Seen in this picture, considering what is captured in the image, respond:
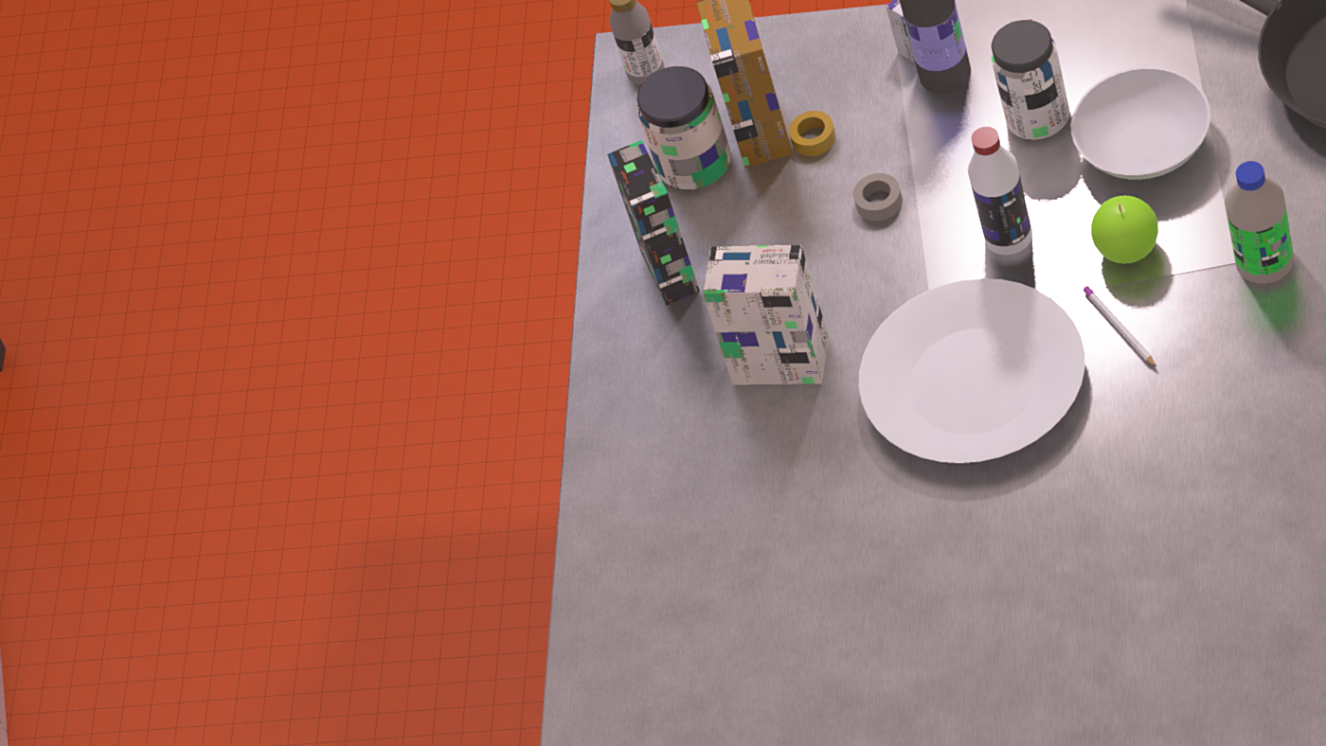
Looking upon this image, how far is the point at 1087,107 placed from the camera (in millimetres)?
5084

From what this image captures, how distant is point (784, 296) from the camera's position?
4853 mm

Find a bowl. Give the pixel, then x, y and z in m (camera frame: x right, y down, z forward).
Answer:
[1140, 122], at (0.530, -0.278, 5.092)

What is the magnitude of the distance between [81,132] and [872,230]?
1704 millimetres

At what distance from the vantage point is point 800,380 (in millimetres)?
4972

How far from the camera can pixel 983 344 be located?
495.5 cm

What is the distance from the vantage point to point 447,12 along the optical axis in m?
6.410

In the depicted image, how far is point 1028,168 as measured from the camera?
5.092 metres

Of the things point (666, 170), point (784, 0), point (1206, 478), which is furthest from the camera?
point (784, 0)

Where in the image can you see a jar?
(683,128)

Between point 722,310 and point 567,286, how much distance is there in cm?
119.7

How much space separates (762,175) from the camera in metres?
5.166

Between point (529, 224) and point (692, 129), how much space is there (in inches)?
42.54

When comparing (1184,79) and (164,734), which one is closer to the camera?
(1184,79)

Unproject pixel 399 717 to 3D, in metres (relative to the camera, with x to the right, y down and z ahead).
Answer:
(-0.328, 0.429, 5.713)

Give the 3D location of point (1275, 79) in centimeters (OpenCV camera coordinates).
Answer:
(67.5, -32.3, 505.9)

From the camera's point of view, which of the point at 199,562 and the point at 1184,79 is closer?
the point at 1184,79

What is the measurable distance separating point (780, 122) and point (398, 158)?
1240 millimetres

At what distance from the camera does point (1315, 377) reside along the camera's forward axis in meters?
4.843
